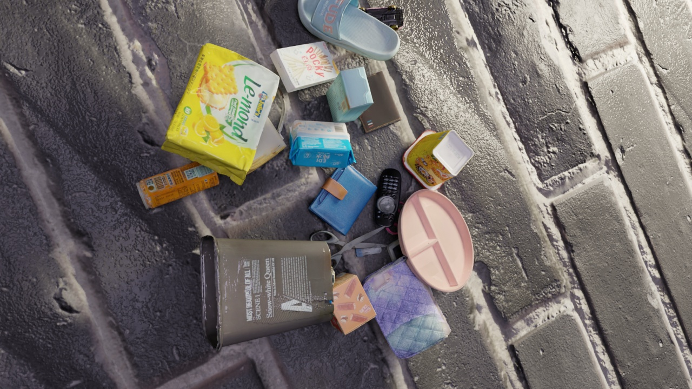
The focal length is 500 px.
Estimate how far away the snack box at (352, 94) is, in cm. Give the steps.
Opposite edges: (342, 70), (355, 120)
Real span ≈ 10.6 cm
Apparent span = √((355 − 342)² + (120 − 70)²) = 52 px
Depth = focal length × real span / apparent span = 500 × 10.6 / 52 = 101.9 cm
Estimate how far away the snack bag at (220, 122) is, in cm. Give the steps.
Opposite edges: (247, 58), (202, 165)
Real span ≈ 21.7 cm
Apparent span = √((247 − 202)² + (165 − 58)²) = 116 px
Depth = focal length × real span / apparent span = 500 × 21.7 / 116 = 93.5 cm
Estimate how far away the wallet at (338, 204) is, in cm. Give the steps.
Opposite edges: (360, 173), (326, 223)
Real span ≈ 13.0 cm
Apparent span = √((360 − 326)² + (223 − 173)²) = 60 px
Depth = focal length × real span / apparent span = 500 × 13.0 / 60 = 108.3 cm
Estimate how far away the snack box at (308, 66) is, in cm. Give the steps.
Opposite edges: (277, 72), (332, 56)
Real span ≈ 11.9 cm
Apparent span = √((332 − 277)² + (72 − 56)²) = 57 px
Depth = focal length × real span / apparent span = 500 × 11.9 / 57 = 104.4 cm
